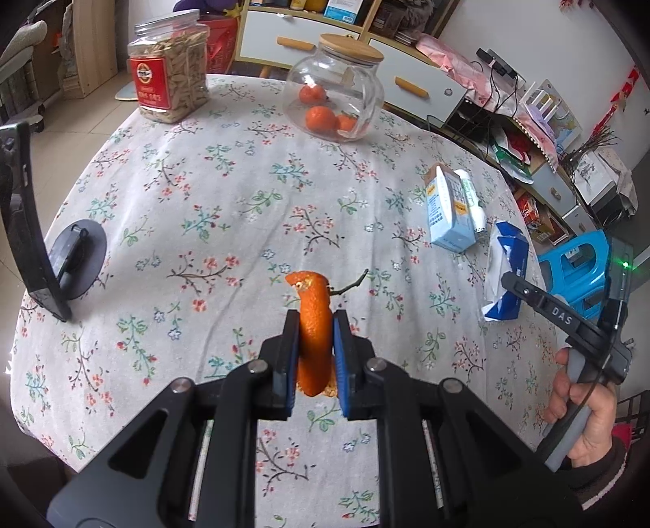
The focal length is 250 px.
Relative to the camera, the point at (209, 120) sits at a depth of 266 millimeters.
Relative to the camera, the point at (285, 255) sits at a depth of 209 millimeters.
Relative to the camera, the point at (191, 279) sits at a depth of 176 millimeters.
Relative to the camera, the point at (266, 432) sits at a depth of 140 millimeters.
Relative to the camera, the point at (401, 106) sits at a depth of 705 millimeters.
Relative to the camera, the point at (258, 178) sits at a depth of 239 millimeters.
